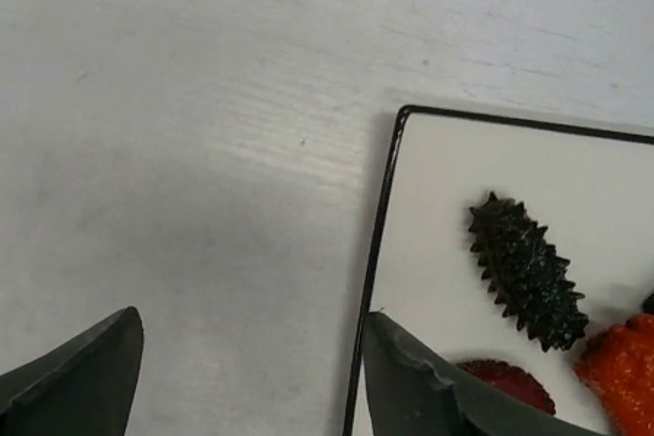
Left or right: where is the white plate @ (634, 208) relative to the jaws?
right

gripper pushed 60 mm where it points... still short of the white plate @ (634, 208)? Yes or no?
yes

